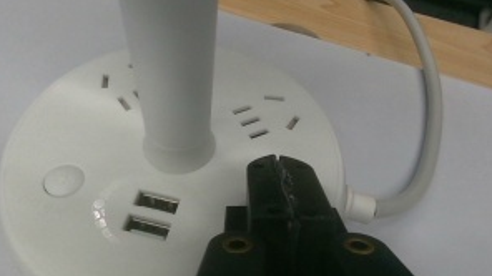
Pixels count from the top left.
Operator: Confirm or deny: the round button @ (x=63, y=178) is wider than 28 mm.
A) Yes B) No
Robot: B
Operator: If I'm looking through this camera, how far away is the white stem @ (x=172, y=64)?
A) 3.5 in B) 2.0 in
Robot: A
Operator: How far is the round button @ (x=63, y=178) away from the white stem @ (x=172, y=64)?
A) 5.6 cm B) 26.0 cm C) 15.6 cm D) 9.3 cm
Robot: A
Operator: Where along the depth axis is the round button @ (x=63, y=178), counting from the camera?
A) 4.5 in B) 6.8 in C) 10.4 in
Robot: A
